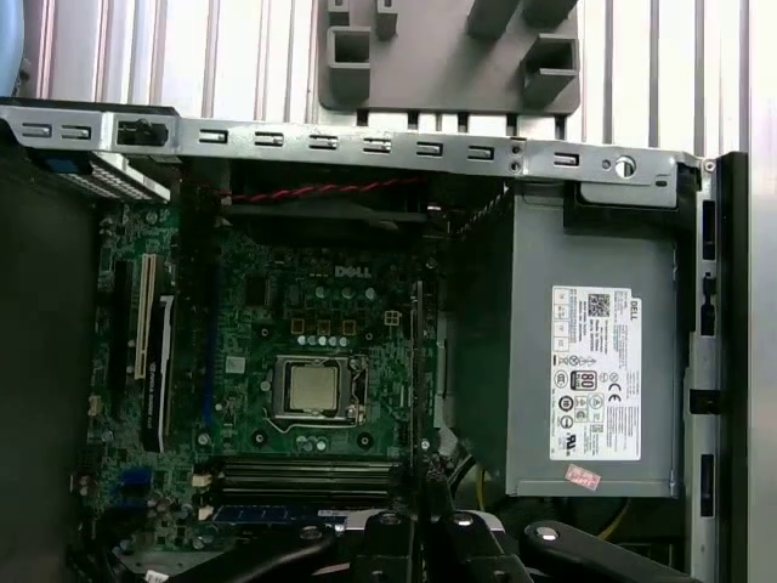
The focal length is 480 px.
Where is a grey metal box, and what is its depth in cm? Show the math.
Pixel: (522, 254)
Edge pixels: (566, 231), (566, 494)
Size in pixels = 494 - 231 = 263 px
True size: about 11.8 cm
Distance = focal length * true size / size in pixels = 480 * 11.8 / 263 = 21.5 cm
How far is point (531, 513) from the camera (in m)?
0.36
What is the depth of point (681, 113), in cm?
38.8
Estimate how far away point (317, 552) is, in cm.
10.2
